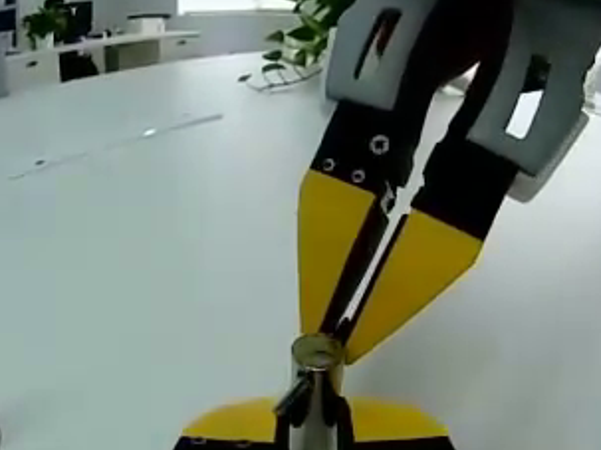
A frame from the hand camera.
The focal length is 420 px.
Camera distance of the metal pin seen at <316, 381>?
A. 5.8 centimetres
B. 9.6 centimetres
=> B.
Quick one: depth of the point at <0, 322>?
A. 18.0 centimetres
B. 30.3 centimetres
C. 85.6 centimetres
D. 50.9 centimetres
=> A.
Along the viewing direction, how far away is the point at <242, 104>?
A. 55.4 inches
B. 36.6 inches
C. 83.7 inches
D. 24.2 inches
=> D.
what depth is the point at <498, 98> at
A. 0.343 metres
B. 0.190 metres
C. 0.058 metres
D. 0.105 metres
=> D.
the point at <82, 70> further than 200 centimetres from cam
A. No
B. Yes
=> B.
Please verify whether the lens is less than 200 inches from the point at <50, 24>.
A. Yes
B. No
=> A.
